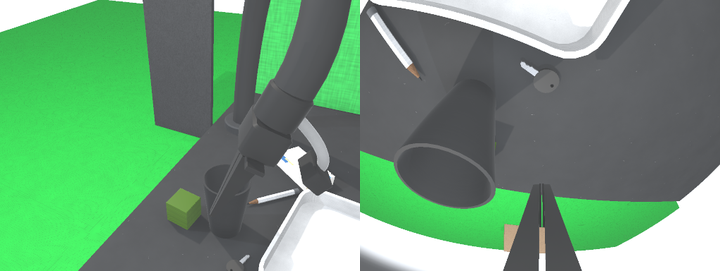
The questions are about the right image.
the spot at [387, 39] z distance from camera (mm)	125
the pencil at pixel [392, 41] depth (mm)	129
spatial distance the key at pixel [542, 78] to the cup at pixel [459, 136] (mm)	112
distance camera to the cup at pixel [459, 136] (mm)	106
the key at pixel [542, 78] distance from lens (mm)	185
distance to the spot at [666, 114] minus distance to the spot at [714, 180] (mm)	-150
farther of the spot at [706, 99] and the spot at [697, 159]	spot at [697, 159]
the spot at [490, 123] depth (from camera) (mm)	152
